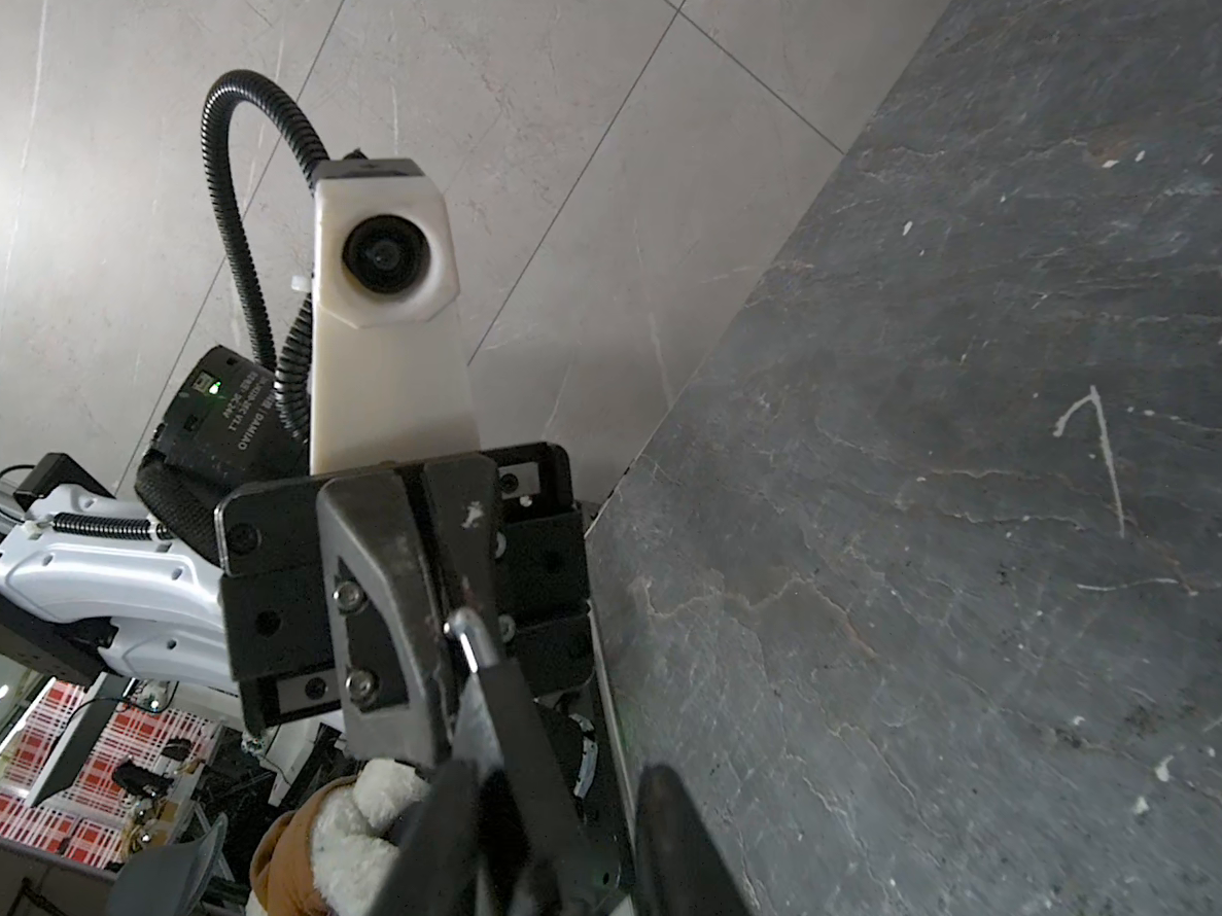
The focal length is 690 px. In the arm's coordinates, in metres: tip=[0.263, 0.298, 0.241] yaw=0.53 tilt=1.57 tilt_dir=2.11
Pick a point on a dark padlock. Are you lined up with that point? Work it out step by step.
Dark padlock: pixel (532, 797)
Spot straight below the gripper: below the image
Gap right in the image ≈ 0.005 m
Gap up in the image ≈ -0.005 m (measured in the arm's xy plane; from this camera angle, the point appears above the landing spot)
Image right, in the arm's axes = (cos(yaw), sin(yaw)) = (cos(0.53), sin(0.53)) = (0.863, 0.506)
Image up, in the arm's axes = (-sin(yaw), cos(yaw)) = (-0.506, 0.863)
Move = gap right × image right + gap up × image up = 0.005 × (0.863, 0.506) + (-0.005) × (-0.506, 0.863) = (0.007, -0.002) m
Goal = tip + move = (0.263, 0.298) + (0.007, -0.002) = (0.270, 0.296) m
Distance to move = √(0.007² + (-0.002)²) = 0.007 m
Lined up (within 0.02 m)? 0.007 < 0.02, so yes
